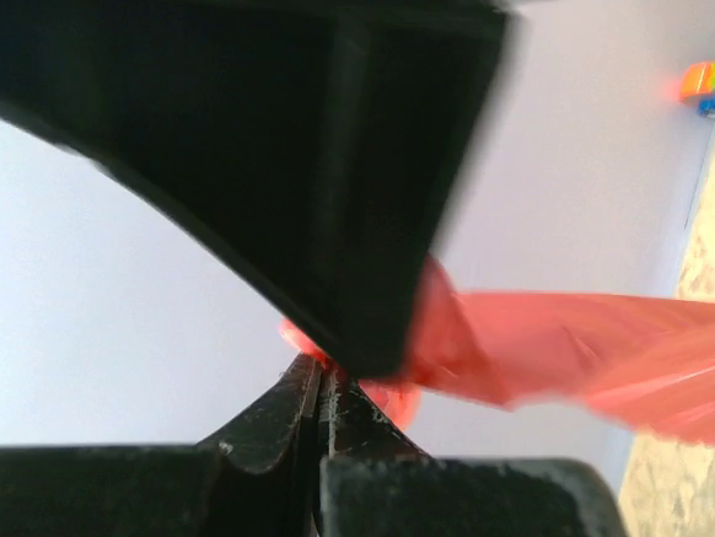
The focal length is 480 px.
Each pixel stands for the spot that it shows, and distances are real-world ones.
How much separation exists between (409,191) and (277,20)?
3.7 centimetres

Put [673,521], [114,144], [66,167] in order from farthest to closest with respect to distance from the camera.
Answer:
[66,167], [673,521], [114,144]

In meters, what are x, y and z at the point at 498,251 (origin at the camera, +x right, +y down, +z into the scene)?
(0.181, -0.022, 0.619)

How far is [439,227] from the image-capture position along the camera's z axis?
0.317 ft

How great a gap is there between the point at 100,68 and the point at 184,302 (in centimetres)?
55.8

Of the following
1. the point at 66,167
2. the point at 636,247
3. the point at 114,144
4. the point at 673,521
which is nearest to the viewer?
the point at 114,144

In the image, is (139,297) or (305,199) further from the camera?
(139,297)

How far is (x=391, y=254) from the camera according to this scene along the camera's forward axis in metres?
0.098

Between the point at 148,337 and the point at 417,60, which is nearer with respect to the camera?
the point at 417,60

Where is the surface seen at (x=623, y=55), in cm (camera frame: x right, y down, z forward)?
(32.8, -26.2, 59.0)

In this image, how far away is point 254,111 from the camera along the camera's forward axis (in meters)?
0.077

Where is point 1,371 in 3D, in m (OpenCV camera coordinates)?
(-0.448, 0.130, 0.591)

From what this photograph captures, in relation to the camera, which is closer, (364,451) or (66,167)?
(364,451)

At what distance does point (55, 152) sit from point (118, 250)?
13.6 cm

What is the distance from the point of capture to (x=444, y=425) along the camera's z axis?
2.114ft

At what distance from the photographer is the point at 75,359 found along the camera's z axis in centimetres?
59.3

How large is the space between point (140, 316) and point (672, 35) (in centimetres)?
74.0

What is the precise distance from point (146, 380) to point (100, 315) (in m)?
0.100

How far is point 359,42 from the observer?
0.073m

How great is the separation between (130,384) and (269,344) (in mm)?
184

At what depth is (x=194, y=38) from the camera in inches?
2.73

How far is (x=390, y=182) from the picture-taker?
0.293ft

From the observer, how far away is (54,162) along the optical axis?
1.868 ft
